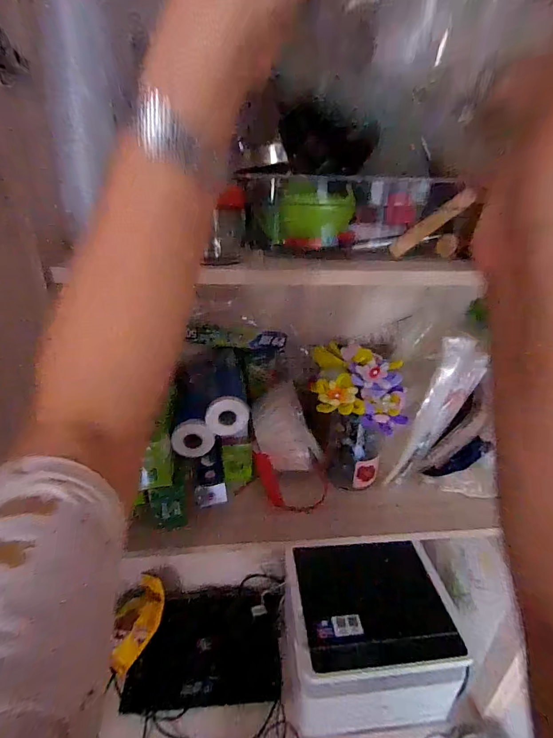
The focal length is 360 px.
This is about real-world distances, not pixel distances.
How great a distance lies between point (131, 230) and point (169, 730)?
3.634 feet

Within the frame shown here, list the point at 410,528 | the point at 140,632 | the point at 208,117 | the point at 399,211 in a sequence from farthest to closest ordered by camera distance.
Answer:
1. the point at 140,632
2. the point at 410,528
3. the point at 399,211
4. the point at 208,117

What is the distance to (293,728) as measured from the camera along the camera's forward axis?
81.1cm

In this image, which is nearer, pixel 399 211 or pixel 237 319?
pixel 399 211

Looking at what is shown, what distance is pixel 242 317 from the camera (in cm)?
71.5

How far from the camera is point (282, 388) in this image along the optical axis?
0.733 metres

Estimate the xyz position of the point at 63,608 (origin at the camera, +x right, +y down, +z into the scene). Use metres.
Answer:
(-0.099, 0.112, 0.167)

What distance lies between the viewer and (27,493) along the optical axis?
0.168 meters

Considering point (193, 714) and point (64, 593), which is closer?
point (64, 593)

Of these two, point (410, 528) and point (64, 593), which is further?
point (410, 528)

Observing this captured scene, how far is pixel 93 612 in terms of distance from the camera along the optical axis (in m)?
0.184

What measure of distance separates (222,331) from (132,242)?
1.718 feet

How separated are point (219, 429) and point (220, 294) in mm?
271

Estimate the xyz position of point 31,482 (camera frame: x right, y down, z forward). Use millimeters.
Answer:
(-119, 55, 173)

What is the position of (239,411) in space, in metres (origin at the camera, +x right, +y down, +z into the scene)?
(-0.059, 0.068, 0.565)

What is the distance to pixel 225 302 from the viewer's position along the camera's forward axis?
69.3 cm

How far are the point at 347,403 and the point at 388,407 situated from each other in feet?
0.214

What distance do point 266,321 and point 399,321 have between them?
0.290 meters

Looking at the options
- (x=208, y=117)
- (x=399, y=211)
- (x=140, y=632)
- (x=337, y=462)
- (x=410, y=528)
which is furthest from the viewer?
(x=140, y=632)

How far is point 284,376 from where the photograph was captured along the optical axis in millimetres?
737

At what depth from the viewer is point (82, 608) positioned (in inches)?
6.98

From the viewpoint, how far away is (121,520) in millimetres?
206

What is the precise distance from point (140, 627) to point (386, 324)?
96.4cm
